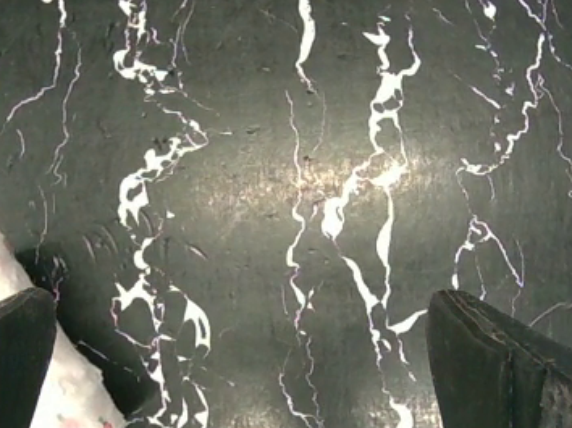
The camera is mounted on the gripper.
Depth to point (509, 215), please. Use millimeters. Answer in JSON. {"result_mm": 317}
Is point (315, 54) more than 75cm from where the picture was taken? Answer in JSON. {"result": false}
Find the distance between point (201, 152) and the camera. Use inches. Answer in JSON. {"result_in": 13.2}
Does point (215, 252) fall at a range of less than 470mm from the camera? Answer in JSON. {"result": true}
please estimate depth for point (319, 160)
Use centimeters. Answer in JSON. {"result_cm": 32.8}
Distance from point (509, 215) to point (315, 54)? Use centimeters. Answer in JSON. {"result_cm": 12.8}
